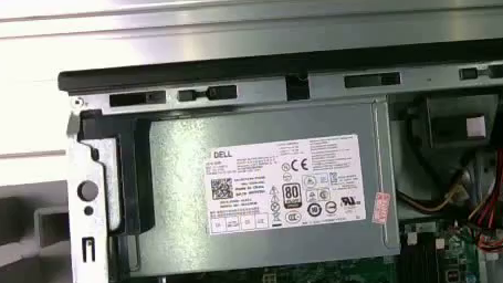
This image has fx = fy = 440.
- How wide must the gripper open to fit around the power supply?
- ~7.6 centimetres
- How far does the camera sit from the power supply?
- ~21.6 centimetres
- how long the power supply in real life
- ~11.9 centimetres
